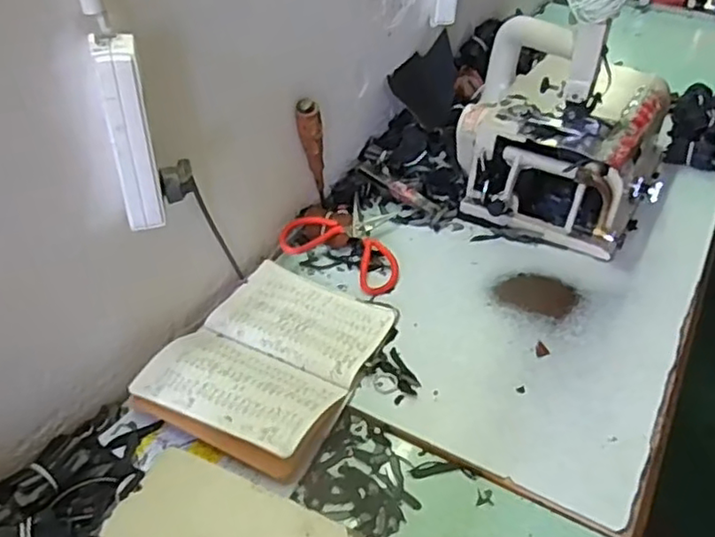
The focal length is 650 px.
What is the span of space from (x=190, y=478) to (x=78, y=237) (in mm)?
259

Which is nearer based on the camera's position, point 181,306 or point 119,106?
point 119,106

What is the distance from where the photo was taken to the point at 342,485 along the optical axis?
66.1 cm

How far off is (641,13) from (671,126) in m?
0.613

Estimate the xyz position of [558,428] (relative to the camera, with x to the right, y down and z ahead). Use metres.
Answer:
(0.220, 0.175, 0.712)

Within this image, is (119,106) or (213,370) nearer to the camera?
(119,106)

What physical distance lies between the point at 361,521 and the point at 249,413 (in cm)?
15.4

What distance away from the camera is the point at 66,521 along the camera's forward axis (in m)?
0.569

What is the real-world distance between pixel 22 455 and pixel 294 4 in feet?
1.928

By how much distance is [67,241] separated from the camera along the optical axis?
609 mm

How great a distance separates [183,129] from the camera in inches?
26.52

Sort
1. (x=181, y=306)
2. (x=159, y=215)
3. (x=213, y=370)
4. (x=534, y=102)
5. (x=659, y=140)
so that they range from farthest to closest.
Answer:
(x=659, y=140) > (x=534, y=102) > (x=181, y=306) > (x=213, y=370) > (x=159, y=215)

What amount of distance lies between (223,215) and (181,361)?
185 millimetres

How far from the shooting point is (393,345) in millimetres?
798

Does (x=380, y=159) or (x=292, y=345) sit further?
(x=380, y=159)

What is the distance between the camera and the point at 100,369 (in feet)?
2.314

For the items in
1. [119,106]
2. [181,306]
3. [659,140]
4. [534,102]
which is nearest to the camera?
[119,106]

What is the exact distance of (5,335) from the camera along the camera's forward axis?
591mm

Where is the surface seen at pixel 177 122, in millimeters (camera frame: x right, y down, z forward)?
(-183, -148, 663)

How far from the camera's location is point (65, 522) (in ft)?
1.866

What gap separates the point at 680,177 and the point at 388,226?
508mm

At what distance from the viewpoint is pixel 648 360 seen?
30.97 inches

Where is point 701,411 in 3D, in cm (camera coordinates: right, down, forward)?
(78.5, 32.6, 148.6)
